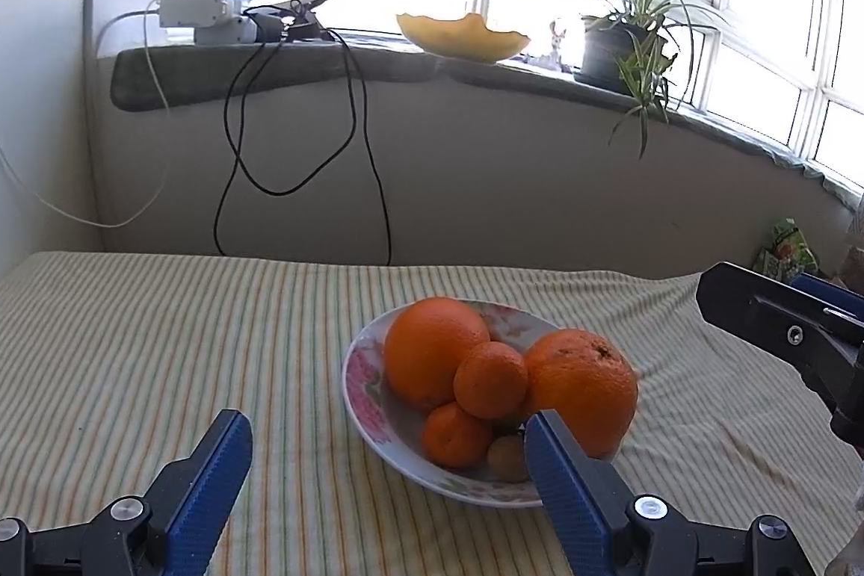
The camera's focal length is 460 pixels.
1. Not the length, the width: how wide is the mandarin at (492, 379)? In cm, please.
Around 4 centimeters across.
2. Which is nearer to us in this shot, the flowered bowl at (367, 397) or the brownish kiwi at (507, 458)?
It looks like the brownish kiwi is nearer.
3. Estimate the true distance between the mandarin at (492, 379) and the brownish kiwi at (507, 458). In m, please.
That's roughly 0.04 meters.
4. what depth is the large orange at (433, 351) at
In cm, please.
25 centimeters.
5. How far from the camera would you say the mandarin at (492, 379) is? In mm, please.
It's about 215 millimeters away.
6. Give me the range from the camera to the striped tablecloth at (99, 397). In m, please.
Its depth is about 0.25 meters.
